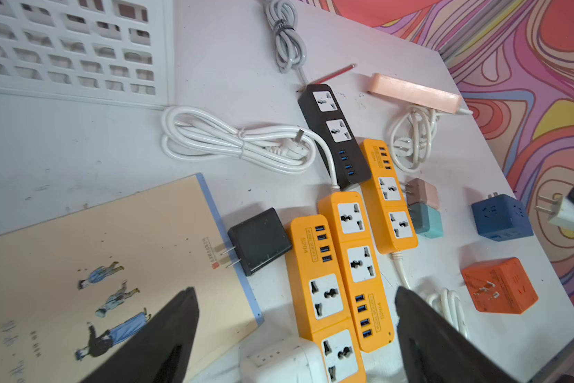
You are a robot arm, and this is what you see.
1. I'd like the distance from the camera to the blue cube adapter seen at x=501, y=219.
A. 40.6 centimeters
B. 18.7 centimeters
A
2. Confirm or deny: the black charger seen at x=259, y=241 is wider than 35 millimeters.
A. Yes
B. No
A
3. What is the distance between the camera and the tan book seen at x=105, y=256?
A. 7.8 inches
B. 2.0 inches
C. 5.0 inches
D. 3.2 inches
A
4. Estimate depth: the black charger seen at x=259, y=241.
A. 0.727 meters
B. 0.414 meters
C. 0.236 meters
C
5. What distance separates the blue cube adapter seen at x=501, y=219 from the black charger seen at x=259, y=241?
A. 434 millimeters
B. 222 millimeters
A
